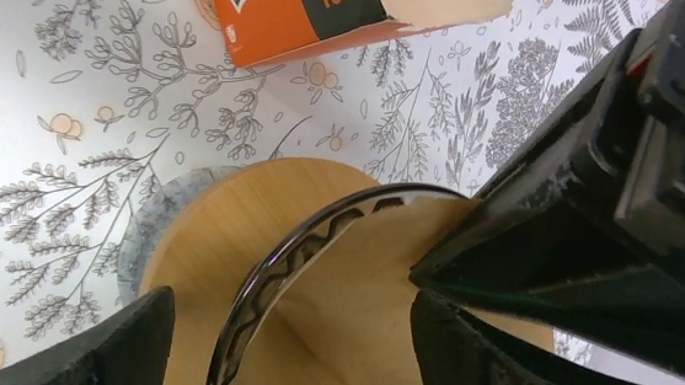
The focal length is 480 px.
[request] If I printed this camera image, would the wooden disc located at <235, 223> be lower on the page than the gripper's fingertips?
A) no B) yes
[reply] A
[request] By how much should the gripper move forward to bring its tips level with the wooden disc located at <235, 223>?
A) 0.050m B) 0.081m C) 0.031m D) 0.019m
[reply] C
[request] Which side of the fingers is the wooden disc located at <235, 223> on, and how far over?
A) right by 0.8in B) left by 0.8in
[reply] B
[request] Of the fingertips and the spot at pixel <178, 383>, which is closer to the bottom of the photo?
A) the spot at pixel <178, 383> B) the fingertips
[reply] A
